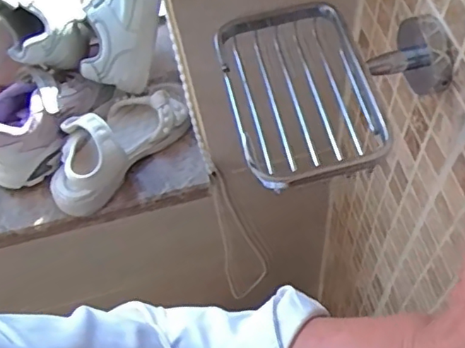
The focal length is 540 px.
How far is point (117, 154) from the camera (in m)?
0.603
